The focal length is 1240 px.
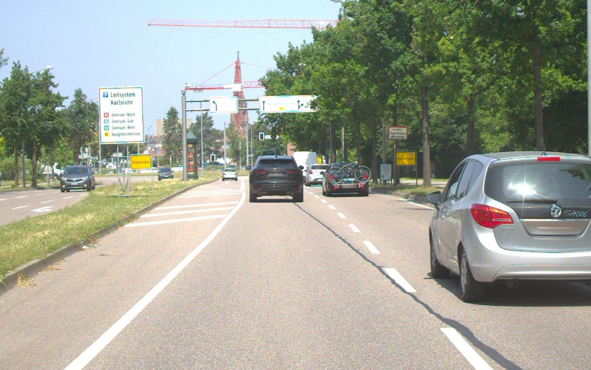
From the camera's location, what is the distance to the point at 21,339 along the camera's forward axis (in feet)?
34.4

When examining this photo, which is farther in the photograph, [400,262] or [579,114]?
[579,114]

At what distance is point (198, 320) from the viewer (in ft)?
38.4

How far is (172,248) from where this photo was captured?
68.0 feet

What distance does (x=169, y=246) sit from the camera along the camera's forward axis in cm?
2085

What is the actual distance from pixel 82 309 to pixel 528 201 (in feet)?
14.9

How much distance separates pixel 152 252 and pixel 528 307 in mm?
8619

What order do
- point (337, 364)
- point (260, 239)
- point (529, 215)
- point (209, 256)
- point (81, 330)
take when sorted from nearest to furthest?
point (337, 364) < point (81, 330) < point (529, 215) < point (209, 256) < point (260, 239)

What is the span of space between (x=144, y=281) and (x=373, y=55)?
40.7 m

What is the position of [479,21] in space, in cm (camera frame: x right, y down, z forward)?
(519, -455, 3492)

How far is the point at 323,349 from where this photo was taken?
993 centimetres

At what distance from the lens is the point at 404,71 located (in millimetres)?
55324

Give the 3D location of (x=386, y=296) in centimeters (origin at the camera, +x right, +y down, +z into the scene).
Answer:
(100, 122, 1369)

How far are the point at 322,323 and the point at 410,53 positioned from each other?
39580mm

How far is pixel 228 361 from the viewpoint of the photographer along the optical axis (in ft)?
30.4

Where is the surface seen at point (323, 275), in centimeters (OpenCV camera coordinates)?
(36, 116, 1603)

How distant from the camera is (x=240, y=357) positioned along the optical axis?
31.8 feet

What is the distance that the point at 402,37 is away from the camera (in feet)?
168

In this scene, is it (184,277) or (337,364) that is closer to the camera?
(337,364)

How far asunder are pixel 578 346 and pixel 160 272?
24.7ft

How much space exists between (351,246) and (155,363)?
12109mm

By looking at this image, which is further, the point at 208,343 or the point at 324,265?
the point at 324,265

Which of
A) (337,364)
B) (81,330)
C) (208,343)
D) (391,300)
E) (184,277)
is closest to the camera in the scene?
(337,364)
